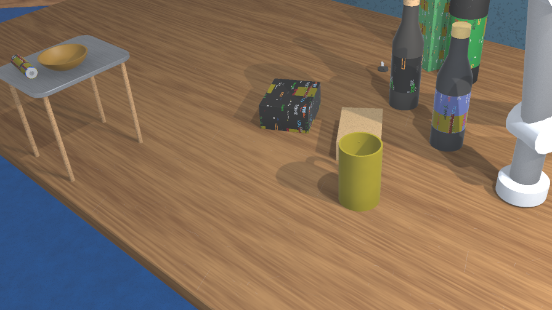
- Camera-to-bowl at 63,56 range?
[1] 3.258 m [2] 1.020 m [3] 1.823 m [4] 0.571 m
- 2
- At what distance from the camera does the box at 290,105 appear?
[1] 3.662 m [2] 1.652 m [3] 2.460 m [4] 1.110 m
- 4
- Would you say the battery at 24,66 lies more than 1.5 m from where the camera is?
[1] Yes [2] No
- 2
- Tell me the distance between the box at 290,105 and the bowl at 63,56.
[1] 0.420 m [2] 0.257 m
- 1
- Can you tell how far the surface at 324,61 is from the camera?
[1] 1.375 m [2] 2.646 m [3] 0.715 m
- 1
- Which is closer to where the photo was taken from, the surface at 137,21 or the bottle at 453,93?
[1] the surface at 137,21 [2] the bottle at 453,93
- 2
